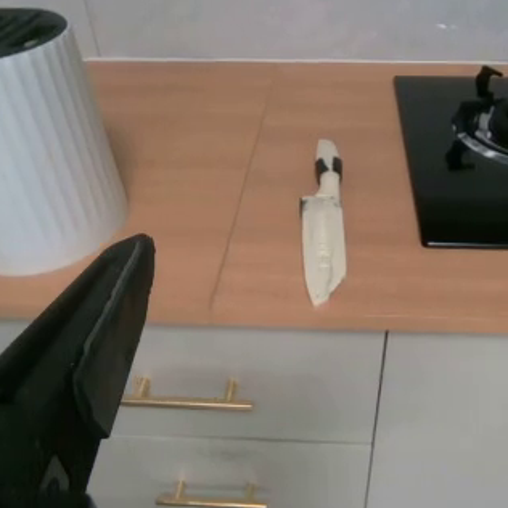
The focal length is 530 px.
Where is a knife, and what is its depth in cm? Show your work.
Location: (325, 241)
Edge pixels: (301, 223), (343, 221)
Size in the image = sqrt((343 - 301)**2 + (223 - 221)**2) = 42 px
Real size ~ 4.3 cm
Depth = focal length * real size / size in the image = 530 * 4.3 / 42 = 54.3 cm
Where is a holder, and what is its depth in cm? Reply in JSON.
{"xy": [7, 142], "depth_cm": 40.6}
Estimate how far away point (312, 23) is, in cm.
87.1
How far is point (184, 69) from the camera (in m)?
0.87
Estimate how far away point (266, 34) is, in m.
0.89
